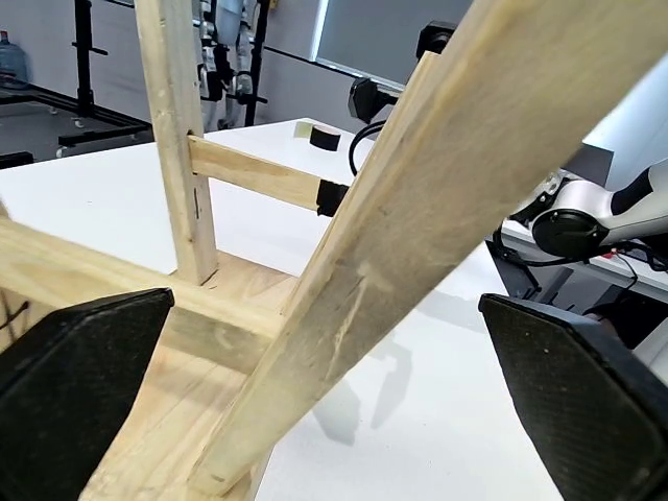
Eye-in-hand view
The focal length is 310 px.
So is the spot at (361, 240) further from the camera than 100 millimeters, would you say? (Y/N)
N
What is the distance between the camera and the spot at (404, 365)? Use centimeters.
31.1
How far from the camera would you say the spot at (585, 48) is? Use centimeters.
5.4
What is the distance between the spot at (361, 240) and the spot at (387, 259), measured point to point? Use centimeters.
0.8
